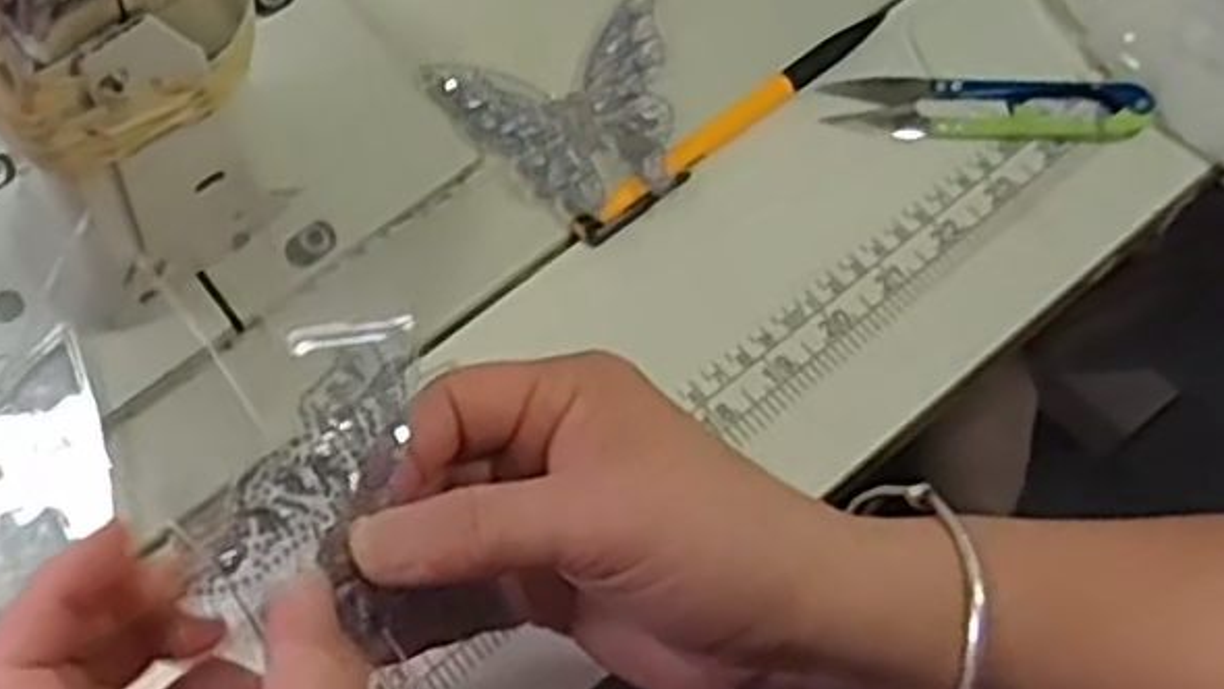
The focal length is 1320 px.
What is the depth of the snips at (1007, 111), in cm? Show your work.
Endpoints: (818, 94), (1154, 100)
True span: about 11.5 cm
Apparent span = sqrt((1154 - 818)^2 + (100 - 94)^2) = 336 px
Distance from the camera = focal length * true span / apparent span = 1320 * 11.5 / 336 = 45.2 cm
